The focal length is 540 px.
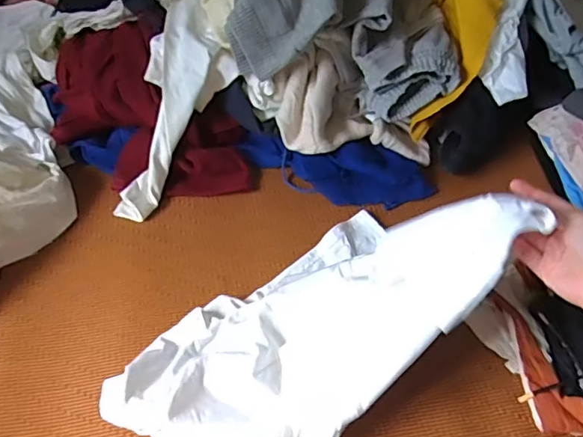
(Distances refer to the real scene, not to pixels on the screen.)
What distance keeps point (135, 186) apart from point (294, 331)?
0.382 m

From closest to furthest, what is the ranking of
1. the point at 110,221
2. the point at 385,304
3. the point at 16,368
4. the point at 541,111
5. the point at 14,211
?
the point at 385,304, the point at 16,368, the point at 14,211, the point at 110,221, the point at 541,111

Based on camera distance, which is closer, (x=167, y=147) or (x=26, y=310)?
(x=26, y=310)

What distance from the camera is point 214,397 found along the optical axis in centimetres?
62.7

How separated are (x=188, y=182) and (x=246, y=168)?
100mm

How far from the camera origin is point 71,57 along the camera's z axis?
957 millimetres

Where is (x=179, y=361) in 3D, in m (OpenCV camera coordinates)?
(-0.131, 0.170, 0.643)

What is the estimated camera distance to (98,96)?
35.84 inches

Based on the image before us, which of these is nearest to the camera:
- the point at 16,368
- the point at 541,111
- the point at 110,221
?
the point at 16,368

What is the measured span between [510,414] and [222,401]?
35.8 cm

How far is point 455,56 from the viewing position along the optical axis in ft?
3.050

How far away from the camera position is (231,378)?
637mm

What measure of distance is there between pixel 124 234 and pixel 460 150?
0.566 m

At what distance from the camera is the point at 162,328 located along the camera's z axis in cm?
74.1

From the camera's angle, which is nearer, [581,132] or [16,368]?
[16,368]

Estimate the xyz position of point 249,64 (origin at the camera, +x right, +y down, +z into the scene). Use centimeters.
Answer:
(-6.5, -24.2, 86.4)

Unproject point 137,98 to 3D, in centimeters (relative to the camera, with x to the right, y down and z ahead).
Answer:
(-24.7, -19.3, 89.2)

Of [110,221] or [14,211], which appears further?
[110,221]

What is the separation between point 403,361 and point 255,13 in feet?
1.865

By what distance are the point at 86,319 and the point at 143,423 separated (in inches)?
8.05

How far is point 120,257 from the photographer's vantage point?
0.819 meters

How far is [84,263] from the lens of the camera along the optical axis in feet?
2.649

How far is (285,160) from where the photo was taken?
0.940 m
